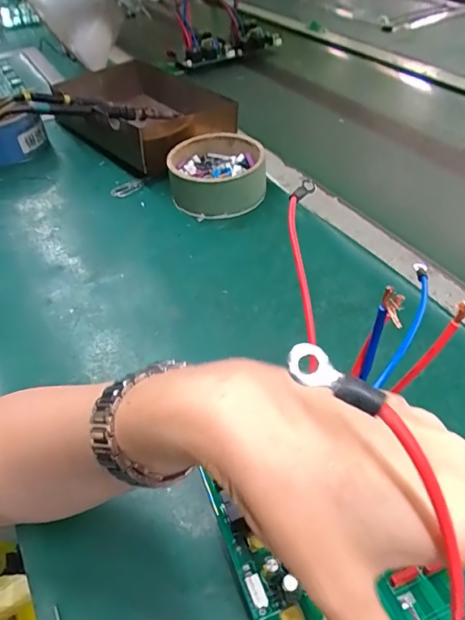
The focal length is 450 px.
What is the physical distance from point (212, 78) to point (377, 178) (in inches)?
17.45

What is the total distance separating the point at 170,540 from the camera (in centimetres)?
29.9

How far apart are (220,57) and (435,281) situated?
75.9 centimetres

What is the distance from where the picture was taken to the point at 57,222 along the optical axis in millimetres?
576

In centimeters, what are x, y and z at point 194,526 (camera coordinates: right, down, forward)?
(-2.5, 14.5, 30.2)

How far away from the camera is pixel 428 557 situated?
143 millimetres

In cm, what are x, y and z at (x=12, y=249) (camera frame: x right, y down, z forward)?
(-26.3, -7.2, 54.0)

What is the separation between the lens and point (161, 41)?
0.99 m

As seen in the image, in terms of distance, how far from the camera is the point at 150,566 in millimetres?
289

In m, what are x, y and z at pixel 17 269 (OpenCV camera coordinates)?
(-0.244, -0.046, 0.511)

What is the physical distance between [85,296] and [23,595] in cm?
27.3

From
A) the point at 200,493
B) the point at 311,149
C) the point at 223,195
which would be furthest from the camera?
the point at 311,149

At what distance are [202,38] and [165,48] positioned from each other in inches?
3.40

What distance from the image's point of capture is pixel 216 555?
28.9 centimetres

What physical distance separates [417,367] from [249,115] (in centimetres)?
70.1

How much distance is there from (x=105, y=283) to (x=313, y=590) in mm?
385

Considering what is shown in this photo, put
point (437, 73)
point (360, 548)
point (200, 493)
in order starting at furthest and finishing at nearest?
point (437, 73)
point (200, 493)
point (360, 548)

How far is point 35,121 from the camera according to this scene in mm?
672

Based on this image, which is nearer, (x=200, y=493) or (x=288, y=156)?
(x=200, y=493)

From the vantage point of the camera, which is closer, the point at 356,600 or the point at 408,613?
the point at 356,600

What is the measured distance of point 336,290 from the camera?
17.57 inches

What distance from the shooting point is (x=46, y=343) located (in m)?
0.44

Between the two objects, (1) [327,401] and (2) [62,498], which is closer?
(1) [327,401]
